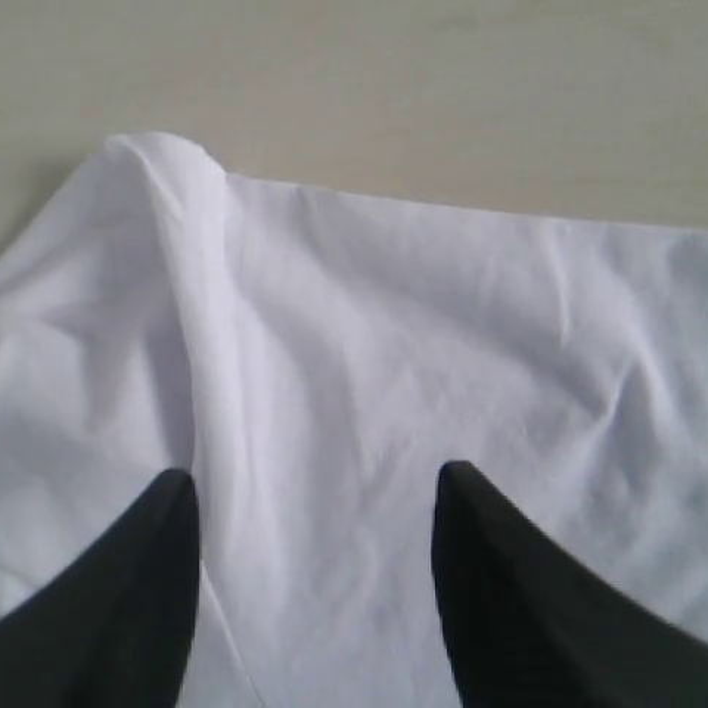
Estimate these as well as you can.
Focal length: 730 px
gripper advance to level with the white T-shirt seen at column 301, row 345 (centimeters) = 9.2
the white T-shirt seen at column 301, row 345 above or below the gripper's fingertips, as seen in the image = above
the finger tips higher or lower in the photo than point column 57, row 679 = higher
